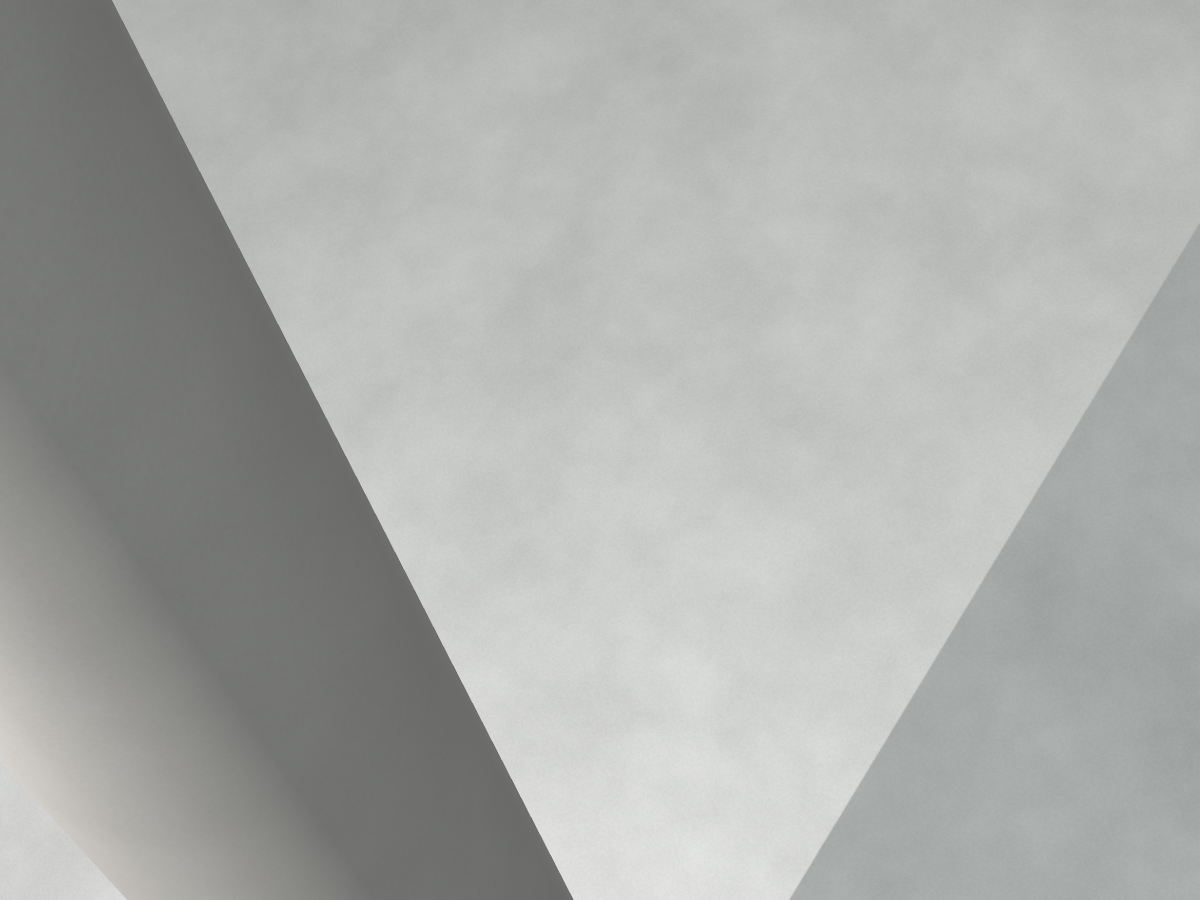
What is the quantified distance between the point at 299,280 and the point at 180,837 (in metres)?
0.57

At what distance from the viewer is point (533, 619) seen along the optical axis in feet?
2.55

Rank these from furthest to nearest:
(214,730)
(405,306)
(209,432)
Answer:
(405,306), (214,730), (209,432)

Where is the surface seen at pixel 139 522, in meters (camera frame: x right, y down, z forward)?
(-0.055, 0.009, 0.262)

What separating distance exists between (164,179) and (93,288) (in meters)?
0.02

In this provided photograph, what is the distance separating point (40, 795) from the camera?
0.32m

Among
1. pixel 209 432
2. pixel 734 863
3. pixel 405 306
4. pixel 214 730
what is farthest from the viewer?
pixel 405 306

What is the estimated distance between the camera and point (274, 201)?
0.89m

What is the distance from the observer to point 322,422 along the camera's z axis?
0.31 metres

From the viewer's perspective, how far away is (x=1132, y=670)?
0.72 metres

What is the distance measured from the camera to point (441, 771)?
35.1cm

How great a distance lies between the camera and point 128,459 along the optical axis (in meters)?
0.26

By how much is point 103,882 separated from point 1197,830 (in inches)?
14.73

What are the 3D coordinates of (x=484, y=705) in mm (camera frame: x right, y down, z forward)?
(-40, 90, 768)

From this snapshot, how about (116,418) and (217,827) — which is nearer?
(116,418)

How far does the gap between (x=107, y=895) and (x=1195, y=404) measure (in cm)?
41.6

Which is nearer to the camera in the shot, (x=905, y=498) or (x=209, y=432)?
(x=209, y=432)

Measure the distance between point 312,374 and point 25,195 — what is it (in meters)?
0.62

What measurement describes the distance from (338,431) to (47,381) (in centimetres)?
59.5

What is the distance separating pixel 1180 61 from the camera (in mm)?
816

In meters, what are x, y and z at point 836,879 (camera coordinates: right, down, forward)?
(0.077, 0.139, 0.710)

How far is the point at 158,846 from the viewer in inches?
12.60
